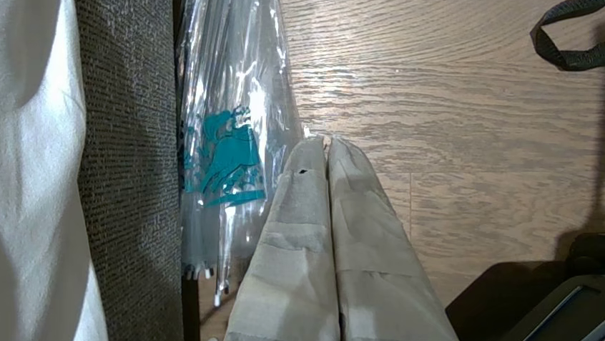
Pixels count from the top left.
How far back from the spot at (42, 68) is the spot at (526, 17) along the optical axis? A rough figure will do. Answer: 13 inches
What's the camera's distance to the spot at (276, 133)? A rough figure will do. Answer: 19 inches
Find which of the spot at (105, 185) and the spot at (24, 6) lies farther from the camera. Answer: the spot at (105, 185)
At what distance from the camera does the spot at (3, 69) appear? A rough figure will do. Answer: 7 inches
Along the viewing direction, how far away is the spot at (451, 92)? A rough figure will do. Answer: 22 inches
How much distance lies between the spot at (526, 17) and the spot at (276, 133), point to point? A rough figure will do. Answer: 13 inches
